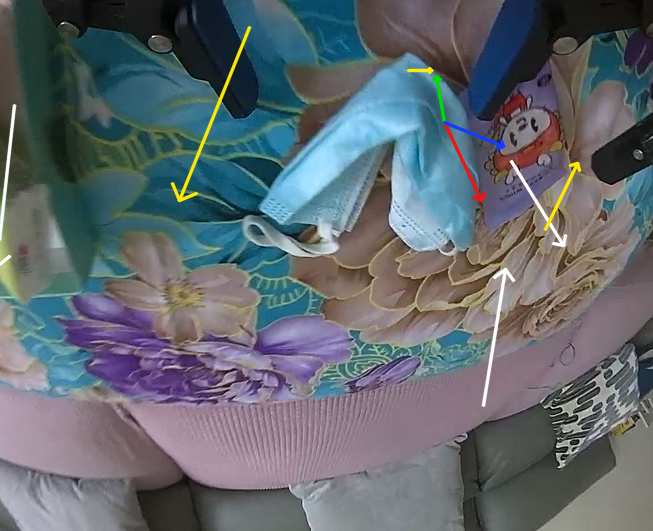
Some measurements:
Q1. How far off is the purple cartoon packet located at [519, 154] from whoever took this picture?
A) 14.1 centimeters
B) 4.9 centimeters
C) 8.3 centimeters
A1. A)

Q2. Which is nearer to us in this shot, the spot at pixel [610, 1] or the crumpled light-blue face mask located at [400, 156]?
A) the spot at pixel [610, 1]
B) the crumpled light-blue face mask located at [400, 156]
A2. A)

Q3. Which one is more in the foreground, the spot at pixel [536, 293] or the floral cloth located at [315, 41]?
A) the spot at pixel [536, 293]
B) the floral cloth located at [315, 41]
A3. B)

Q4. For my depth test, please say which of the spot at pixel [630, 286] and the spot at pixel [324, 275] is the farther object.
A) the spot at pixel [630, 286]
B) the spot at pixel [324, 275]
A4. A)

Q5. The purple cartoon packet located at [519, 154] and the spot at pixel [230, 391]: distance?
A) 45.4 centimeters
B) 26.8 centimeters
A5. B)

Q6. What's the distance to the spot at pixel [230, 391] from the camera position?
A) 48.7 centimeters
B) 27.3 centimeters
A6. B)

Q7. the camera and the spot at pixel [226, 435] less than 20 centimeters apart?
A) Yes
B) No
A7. B)

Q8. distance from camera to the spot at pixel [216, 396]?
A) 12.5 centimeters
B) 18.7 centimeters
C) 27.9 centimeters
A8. C)

